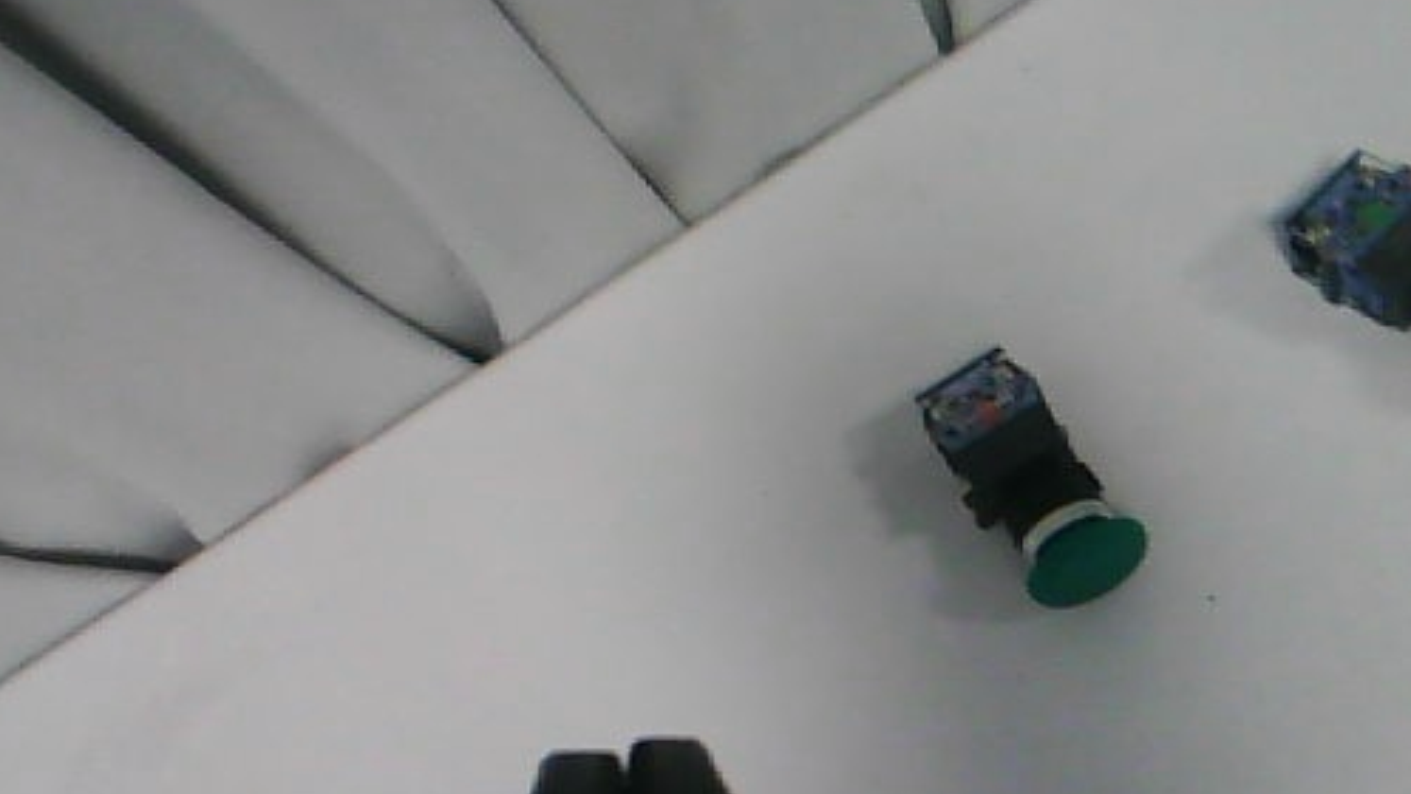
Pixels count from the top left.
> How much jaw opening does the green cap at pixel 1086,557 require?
Approx. 3.7 centimetres.
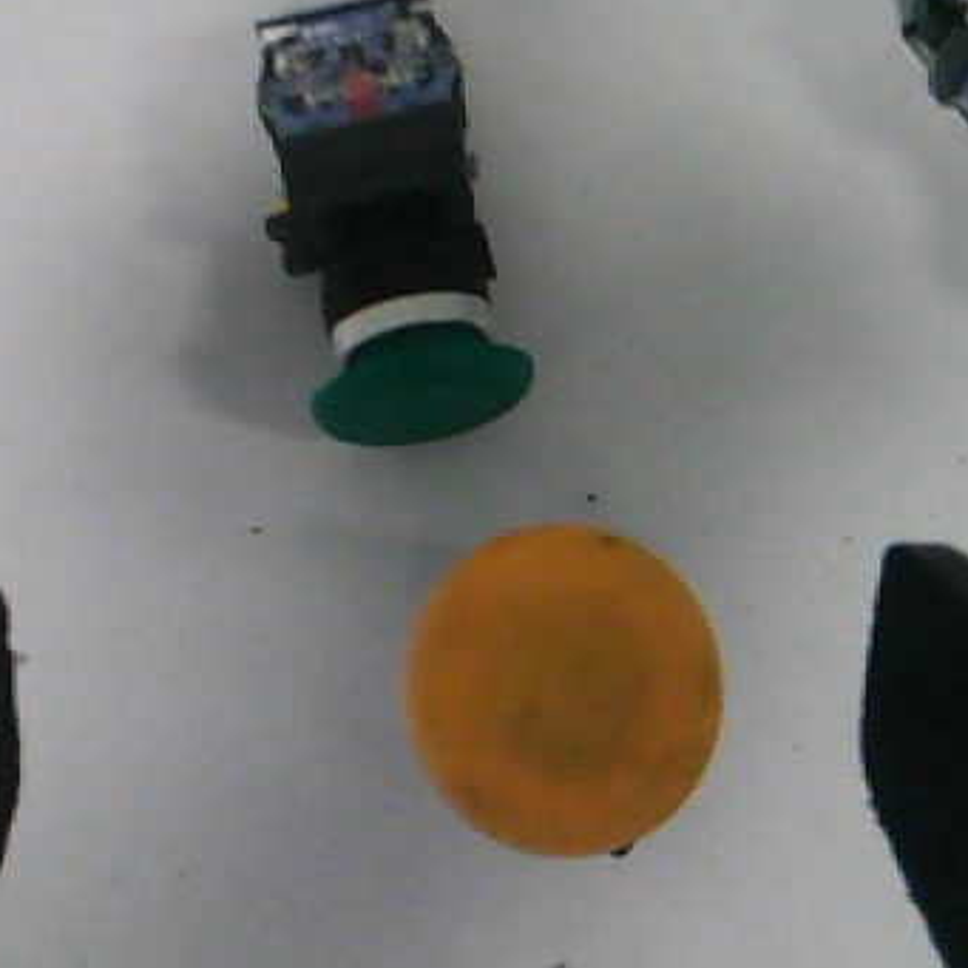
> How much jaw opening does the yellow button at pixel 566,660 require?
Approx. 3.8 centimetres.
